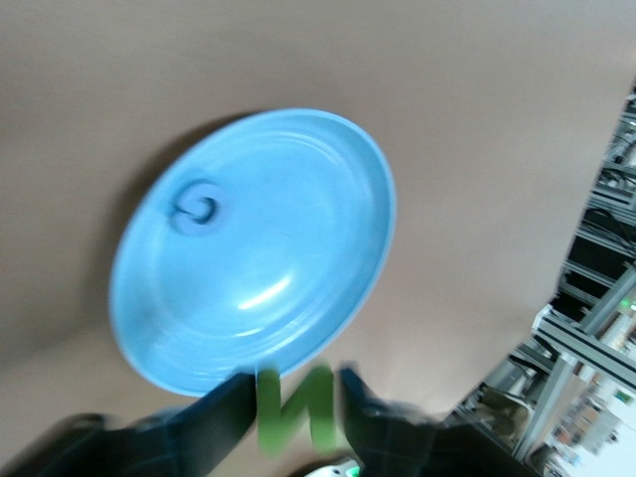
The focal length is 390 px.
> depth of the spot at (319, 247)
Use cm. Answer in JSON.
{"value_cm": 28.7}
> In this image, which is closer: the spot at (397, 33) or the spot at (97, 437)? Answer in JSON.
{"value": "spot at (97, 437)"}
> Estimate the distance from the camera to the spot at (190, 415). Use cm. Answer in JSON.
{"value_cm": 11.4}
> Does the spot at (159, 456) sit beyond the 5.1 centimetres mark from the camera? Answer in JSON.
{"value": true}
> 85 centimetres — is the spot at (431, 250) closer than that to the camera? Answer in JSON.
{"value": true}
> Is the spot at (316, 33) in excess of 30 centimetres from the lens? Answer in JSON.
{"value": false}
